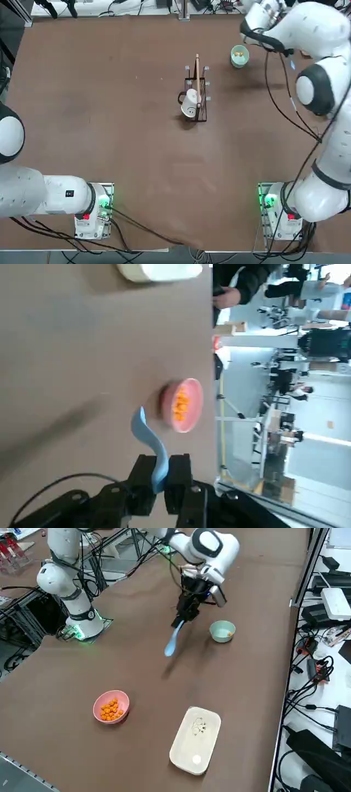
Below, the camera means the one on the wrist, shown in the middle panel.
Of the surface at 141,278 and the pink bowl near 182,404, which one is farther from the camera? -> the pink bowl near 182,404
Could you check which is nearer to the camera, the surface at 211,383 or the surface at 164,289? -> the surface at 164,289
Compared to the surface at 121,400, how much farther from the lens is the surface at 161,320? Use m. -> about 0.066 meters
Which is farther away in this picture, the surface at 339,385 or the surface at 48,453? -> the surface at 339,385
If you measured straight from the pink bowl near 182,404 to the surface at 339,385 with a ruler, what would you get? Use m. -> about 8.373 meters
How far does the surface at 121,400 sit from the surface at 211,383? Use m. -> about 0.438 meters
